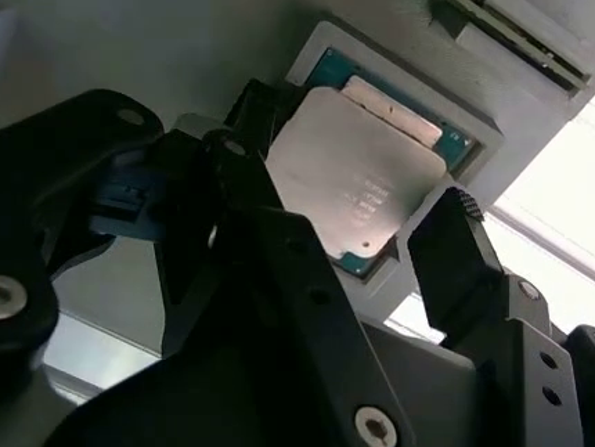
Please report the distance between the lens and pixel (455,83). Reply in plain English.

Somewhere near 14.2 centimeters.

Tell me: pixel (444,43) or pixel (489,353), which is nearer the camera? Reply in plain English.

That's pixel (489,353).

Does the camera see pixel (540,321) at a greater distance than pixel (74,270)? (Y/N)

N.

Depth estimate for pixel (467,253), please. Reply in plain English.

Pixel (467,253) sits about 13.0 centimeters away.

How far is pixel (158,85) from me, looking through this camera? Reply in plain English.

I'd estimate 14.9 centimeters.

